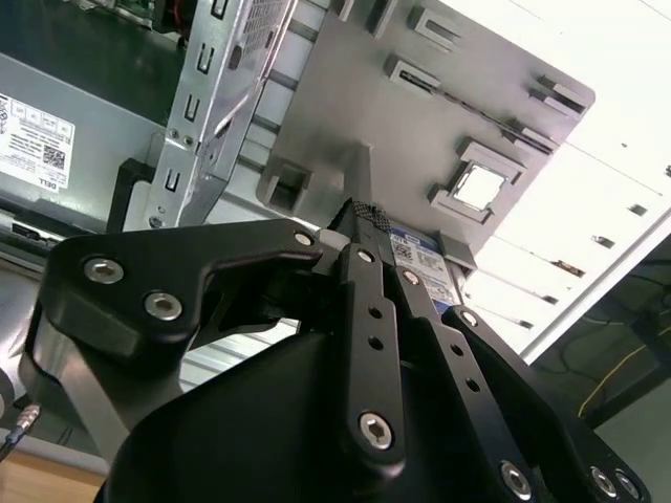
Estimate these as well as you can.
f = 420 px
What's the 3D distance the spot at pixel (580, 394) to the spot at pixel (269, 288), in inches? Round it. approx. 78 inches
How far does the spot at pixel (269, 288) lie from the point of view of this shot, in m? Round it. approx. 0.11 metres
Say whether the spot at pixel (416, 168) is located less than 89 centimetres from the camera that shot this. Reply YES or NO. YES
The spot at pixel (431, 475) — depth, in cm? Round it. approx. 7 centimetres
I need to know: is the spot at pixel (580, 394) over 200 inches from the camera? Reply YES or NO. NO
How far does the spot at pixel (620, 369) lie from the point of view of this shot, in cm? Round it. approx. 162 centimetres
